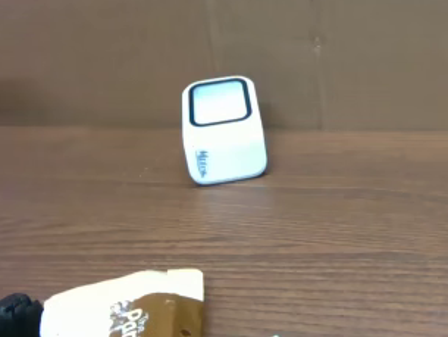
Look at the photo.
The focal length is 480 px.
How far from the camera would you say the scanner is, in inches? ~21.0 inches
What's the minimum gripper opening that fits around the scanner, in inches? ~3.5 inches
